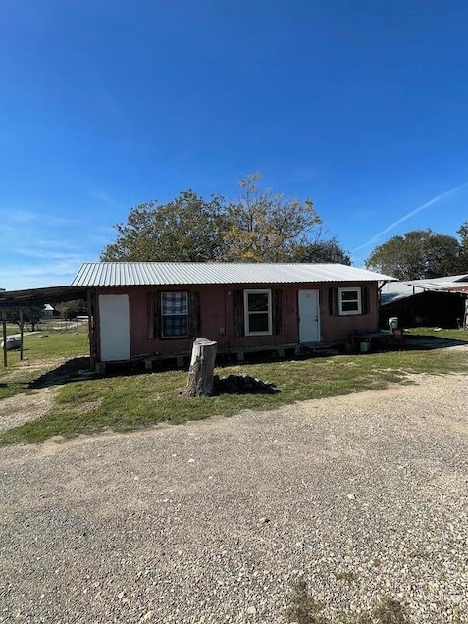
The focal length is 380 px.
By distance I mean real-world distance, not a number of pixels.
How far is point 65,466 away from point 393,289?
83.6ft

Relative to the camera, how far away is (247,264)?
16.5m

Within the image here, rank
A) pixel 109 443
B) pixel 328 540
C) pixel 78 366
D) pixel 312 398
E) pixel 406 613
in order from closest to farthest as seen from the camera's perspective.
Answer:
pixel 406 613 → pixel 328 540 → pixel 109 443 → pixel 312 398 → pixel 78 366

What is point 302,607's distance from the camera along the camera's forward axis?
2.39 m

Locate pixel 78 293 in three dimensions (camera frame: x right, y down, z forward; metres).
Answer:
(-4.95, -0.58, 12.22)

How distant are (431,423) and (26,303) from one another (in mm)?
12874

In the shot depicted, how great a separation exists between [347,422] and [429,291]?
790 inches

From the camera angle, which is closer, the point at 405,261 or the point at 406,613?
the point at 406,613

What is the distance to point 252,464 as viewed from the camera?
4.50m

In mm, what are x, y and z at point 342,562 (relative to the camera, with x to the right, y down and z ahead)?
(787, 1807, 2770)

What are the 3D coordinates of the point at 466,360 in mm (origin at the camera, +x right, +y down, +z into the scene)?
(6890, 1433, 11246)

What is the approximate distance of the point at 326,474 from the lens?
13.7ft

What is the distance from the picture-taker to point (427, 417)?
6.07m

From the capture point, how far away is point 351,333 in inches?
561

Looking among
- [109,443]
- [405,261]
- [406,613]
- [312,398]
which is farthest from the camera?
[405,261]

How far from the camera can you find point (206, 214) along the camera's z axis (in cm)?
3341

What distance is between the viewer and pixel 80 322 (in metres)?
43.7

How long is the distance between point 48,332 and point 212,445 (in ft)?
105

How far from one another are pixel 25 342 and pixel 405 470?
23294 mm

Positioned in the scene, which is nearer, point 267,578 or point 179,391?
point 267,578

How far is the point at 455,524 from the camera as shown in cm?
318

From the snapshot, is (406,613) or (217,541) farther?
(217,541)

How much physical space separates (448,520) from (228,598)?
2.01 meters
